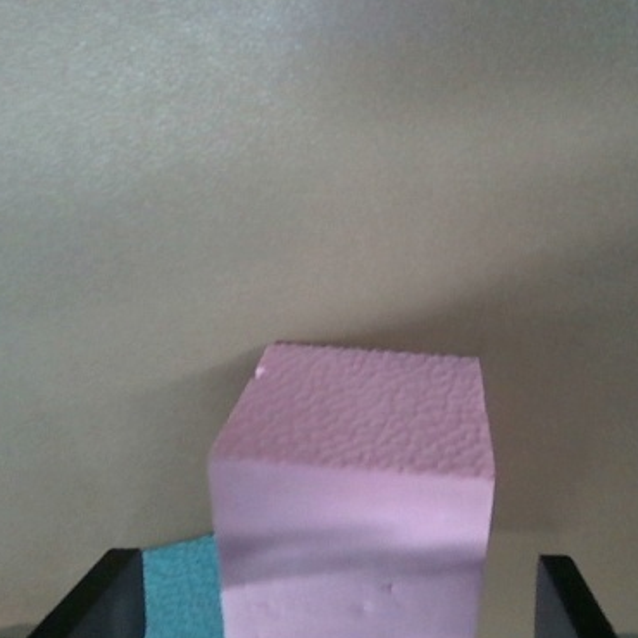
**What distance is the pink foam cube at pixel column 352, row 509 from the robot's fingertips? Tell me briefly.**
About 3.5 centimeters straight-line.

